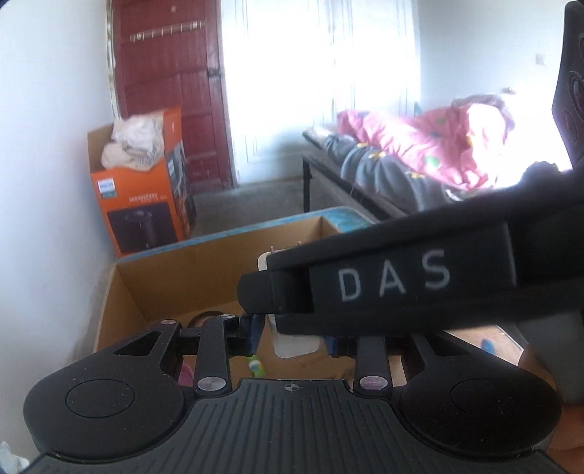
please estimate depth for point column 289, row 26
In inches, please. 59.8 in
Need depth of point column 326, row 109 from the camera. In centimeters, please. 193.2 cm
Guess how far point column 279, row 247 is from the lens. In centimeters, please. 38.6 cm
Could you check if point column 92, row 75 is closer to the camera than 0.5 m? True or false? False
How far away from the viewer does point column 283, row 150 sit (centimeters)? 202.6 cm
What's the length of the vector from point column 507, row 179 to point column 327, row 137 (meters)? 0.697 m
